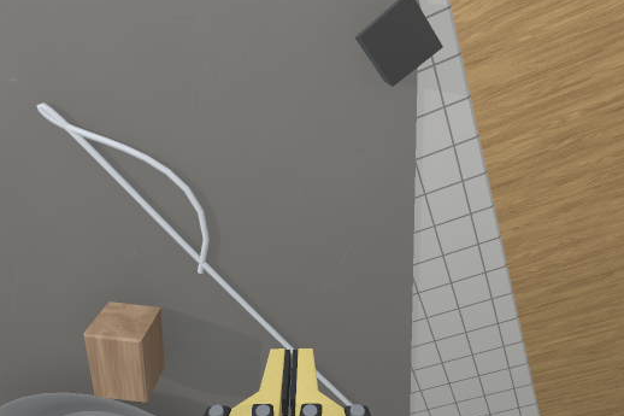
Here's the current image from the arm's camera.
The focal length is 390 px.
In the image seen by the wrist camera, must the arm shift upward or downward to aim at the block seen at 399,40?
Up.
Along the tool's pointing axis, how far past the tip is the block seen at 125,351? I need it in cm.
6.3 cm.
How far off is the spot at 441,317 from the hand's fingertips? I need it in cm.
14.7 cm.
In this wrist-cam shot, is the block seen at 125,351 on the left or the right side of the fingers?
Left.
